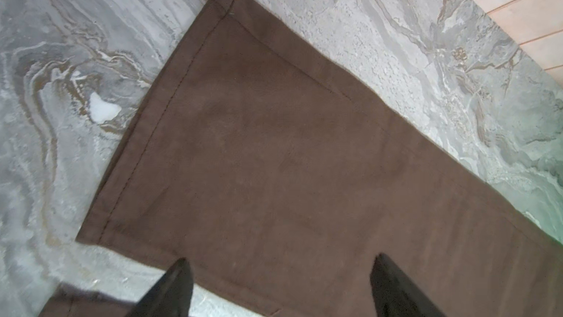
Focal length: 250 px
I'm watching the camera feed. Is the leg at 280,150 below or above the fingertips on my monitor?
Above
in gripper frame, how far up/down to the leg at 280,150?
0.028m down
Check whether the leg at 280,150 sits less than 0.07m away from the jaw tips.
No
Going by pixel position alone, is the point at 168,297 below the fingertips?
Yes
